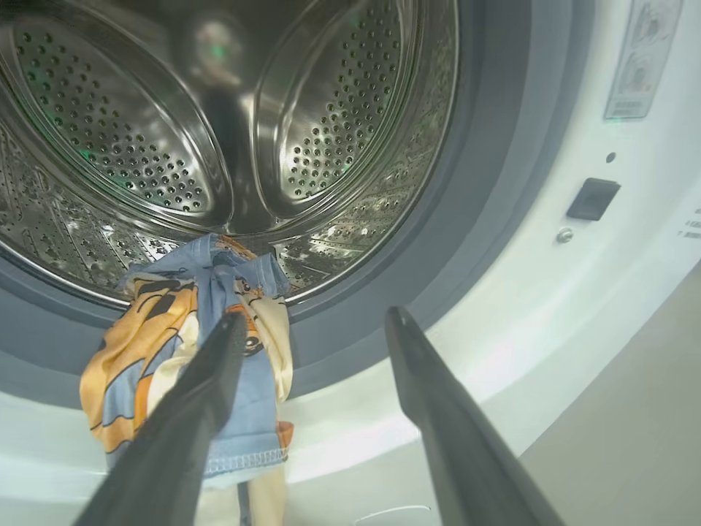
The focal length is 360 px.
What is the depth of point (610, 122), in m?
0.151
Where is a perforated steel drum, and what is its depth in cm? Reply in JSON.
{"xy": [116, 126], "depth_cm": 44.2}
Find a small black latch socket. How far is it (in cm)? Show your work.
Position in the image: (596, 194)
Endpoints: (582, 219), (605, 180)
Span in the image = √((605 - 582)² + (219 - 180)²) = 45 px
Real span ≈ 2.0 cm
Depth = focal length × real span / span in the image = 360 × 2.0 / 45 = 16.0 cm
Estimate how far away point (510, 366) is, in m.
0.231
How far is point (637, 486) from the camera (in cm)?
69.1
